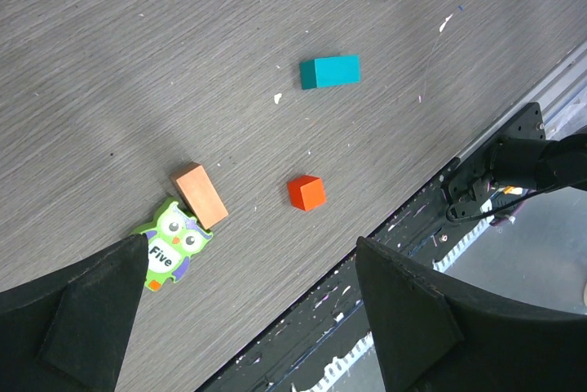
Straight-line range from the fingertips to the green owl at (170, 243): 6 in.
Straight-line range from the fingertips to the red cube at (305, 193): 7 in.
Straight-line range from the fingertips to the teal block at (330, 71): 9 in.
